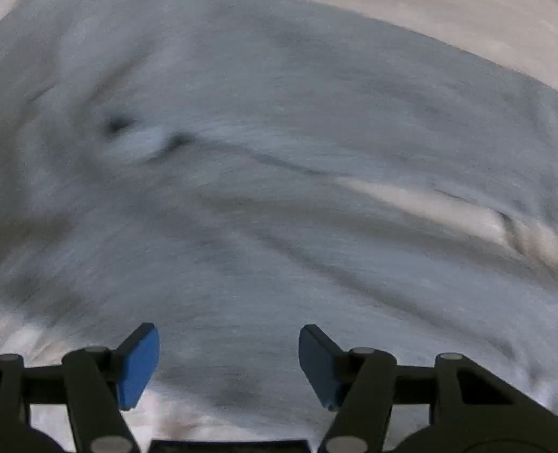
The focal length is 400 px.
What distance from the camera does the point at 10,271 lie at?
21.5cm

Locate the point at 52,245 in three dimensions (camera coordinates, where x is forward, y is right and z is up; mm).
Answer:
(227, -144, -11)

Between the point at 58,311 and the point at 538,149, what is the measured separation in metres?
0.380

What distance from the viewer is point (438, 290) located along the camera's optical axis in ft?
0.720

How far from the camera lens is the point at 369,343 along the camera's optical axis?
20.4 cm

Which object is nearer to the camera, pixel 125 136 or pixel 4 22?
pixel 125 136

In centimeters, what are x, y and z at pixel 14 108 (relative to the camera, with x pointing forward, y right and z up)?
(27.1, -21.8, 10.2)

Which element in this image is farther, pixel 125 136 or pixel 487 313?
pixel 125 136

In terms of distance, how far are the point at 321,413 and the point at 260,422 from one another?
0.102 feet

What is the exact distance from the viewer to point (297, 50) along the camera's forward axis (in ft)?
1.072

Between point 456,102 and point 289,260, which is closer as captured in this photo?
point 289,260

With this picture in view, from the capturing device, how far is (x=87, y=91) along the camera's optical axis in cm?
28.7

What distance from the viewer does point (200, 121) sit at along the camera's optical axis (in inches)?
10.68

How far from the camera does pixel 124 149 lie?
26.2 centimetres

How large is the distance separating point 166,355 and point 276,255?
0.270ft

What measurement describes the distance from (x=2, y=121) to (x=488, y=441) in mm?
359

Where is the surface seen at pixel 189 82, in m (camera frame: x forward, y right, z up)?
(0.297, -0.068, 0.115)

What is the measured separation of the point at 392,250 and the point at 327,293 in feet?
0.160

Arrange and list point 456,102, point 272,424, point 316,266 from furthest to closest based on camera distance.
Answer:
1. point 456,102
2. point 316,266
3. point 272,424

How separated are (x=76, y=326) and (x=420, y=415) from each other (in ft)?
0.636

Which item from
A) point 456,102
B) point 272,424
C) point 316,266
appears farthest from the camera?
point 456,102

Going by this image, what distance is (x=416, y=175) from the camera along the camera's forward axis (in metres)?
0.266

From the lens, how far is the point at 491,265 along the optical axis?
22.6 centimetres
